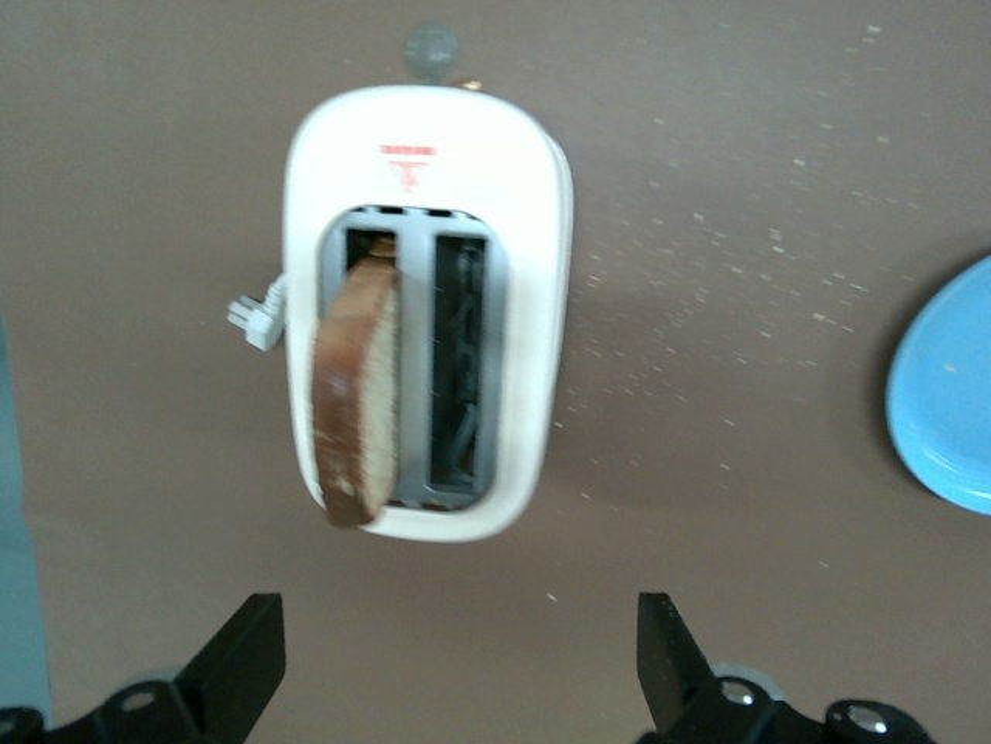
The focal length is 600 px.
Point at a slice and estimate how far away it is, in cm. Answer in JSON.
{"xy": [352, 394], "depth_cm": 21.8}
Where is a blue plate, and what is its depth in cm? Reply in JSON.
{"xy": [940, 371], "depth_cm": 40.9}
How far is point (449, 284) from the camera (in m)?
0.284
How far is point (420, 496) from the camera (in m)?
0.311
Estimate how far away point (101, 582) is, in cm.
55.3
